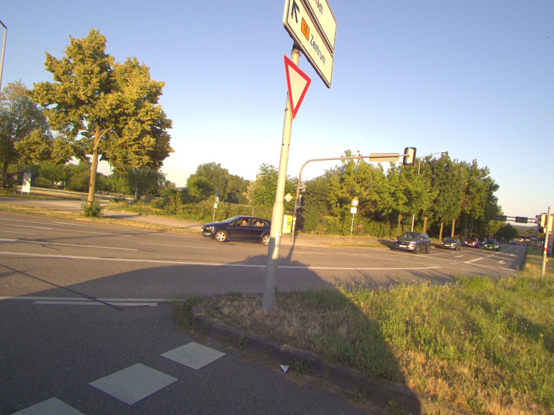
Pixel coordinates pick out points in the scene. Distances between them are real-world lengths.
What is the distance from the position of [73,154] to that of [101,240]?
11116 mm

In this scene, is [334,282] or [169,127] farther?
[169,127]

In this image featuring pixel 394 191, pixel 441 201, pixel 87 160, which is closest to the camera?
pixel 87 160

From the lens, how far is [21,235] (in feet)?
35.4

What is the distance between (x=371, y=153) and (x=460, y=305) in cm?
1443

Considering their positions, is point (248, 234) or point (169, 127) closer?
point (248, 234)

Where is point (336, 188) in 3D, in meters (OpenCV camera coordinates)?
(5.91, -1.81, 33.59)

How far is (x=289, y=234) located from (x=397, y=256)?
9.11 meters

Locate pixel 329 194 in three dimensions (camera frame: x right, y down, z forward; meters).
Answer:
(5.70, -1.36, 36.68)

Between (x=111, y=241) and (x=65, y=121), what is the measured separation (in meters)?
13.2

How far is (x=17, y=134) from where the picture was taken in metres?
28.7

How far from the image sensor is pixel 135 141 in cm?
1937

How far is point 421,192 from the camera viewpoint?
30.4 m

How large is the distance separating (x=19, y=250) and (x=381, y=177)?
30.3 meters

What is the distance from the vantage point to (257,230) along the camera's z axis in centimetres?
1769

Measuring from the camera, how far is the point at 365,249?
25177 millimetres

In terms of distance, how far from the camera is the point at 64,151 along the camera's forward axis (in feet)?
66.3

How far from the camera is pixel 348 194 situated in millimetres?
34110

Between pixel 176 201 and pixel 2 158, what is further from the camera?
pixel 176 201

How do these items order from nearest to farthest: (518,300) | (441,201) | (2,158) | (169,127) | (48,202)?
(518,300)
(169,127)
(2,158)
(48,202)
(441,201)

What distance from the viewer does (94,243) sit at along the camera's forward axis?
11.1 metres

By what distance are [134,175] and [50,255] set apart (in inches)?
1655

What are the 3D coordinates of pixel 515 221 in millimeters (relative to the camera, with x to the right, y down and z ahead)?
(52150, 2873, 72881)
